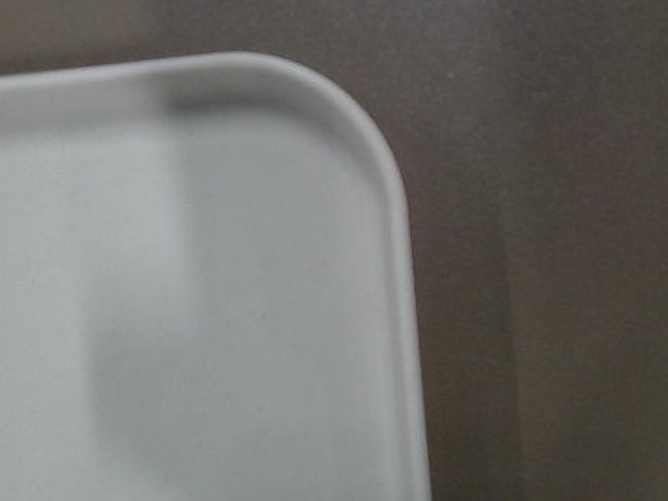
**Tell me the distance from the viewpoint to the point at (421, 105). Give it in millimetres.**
Its depth is about 142 millimetres.

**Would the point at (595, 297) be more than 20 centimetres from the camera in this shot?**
no

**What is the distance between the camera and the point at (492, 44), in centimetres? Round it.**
Maybe 14 centimetres.

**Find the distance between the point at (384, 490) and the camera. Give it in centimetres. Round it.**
15 centimetres or so.

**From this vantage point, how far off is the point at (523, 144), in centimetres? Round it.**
14 centimetres.

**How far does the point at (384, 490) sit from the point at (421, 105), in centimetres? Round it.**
About 8 centimetres apart.

